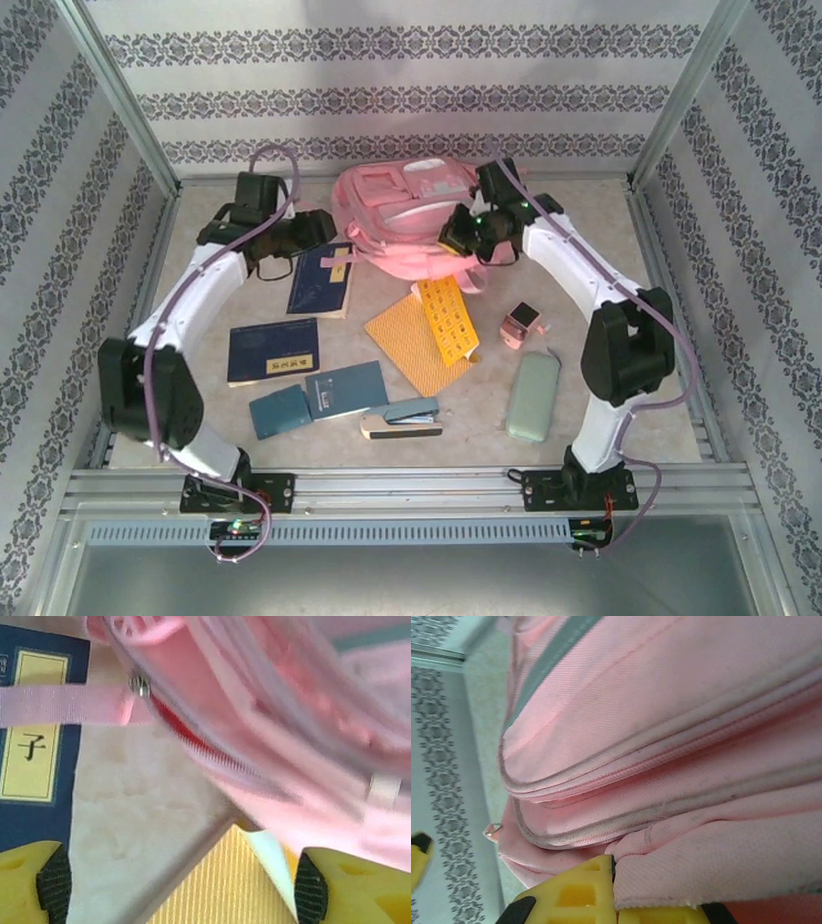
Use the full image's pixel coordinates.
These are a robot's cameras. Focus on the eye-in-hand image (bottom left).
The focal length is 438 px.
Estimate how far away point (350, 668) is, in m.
0.204
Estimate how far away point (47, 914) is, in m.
0.081
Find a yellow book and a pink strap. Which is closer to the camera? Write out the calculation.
Yellow book: pixel (221, 920), depth ≈ 32.5 cm
Pink strap: pixel (43, 703), depth ≈ 27.3 cm
Compare the depths: 27.3 < 32.5
Closer to the camera: pink strap
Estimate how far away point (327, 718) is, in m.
0.207
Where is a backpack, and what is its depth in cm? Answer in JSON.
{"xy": [320, 648], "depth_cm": 20.6}
